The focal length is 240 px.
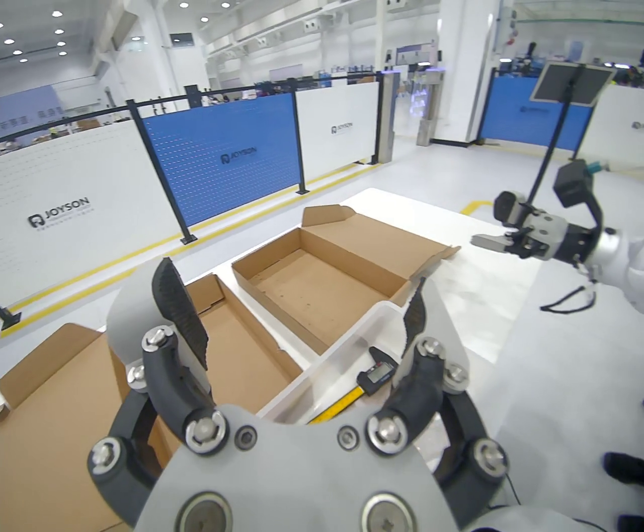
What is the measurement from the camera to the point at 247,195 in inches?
101.89

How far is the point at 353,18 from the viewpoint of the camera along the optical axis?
147.74 inches

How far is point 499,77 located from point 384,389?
5.09 meters

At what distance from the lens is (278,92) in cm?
233.9

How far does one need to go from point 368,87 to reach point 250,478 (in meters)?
3.97

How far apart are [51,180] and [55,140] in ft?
0.87

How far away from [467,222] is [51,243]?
8.345 ft

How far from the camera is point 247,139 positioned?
7.549 ft

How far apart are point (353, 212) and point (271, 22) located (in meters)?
4.40

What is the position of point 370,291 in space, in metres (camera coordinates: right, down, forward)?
(0.146, 0.051, 0.536)

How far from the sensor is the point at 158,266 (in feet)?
0.34

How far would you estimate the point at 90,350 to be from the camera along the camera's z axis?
393mm

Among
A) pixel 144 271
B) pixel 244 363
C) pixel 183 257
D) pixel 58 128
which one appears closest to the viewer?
pixel 144 271

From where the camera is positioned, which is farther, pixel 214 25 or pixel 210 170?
pixel 214 25

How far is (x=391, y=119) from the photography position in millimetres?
3412

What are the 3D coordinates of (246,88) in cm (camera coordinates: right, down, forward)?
(-52.2, -162.5, 211.2)

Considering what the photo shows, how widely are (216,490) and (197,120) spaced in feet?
8.03

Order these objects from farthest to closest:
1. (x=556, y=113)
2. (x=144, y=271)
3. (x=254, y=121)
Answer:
(x=556, y=113) > (x=254, y=121) > (x=144, y=271)

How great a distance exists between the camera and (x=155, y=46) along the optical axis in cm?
258.9

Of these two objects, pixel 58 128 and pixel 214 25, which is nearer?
pixel 58 128

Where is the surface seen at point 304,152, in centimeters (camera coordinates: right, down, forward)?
(-0.7, -137.8, 285.2)

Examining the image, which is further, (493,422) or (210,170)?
(210,170)

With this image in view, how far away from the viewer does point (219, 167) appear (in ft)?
7.36
